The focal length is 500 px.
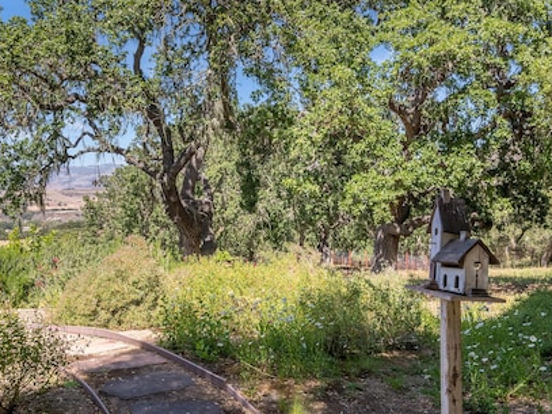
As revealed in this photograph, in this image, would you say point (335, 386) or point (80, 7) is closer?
point (335, 386)

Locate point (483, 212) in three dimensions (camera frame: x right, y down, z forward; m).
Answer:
(5.41, 0.14, 13.55)

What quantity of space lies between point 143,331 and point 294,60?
8.35 meters

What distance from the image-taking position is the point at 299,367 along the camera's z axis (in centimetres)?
585

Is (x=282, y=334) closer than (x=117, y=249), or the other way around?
(x=282, y=334)

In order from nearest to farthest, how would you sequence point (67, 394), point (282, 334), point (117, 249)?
point (67, 394)
point (282, 334)
point (117, 249)

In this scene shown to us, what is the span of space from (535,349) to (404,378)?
1867 millimetres

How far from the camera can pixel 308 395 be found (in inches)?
213

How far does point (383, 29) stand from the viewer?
14.1 meters

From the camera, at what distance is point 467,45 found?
39.3ft

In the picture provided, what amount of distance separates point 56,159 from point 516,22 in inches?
476

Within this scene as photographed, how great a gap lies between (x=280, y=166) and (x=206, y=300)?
845cm

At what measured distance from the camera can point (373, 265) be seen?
15.4 m

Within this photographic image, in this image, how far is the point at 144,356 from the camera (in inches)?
261

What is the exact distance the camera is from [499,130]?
39.5ft

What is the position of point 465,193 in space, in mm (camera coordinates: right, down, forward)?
(4783, -350, 13059)

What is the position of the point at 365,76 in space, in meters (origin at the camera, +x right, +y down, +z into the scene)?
(2.29, -3.37, 13.07)

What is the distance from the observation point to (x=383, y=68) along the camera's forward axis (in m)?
13.1

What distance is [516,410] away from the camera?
5281mm

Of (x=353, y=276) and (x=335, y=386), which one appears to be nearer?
(x=335, y=386)

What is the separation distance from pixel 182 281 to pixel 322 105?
6.03 m

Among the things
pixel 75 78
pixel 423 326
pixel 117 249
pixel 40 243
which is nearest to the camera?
pixel 423 326

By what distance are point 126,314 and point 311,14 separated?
32.6ft
